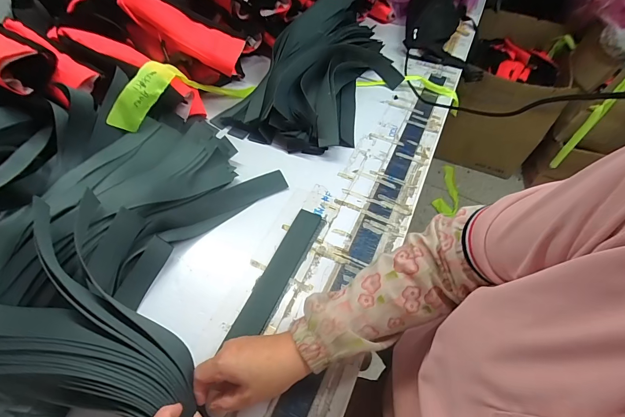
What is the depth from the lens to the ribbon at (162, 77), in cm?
64.0
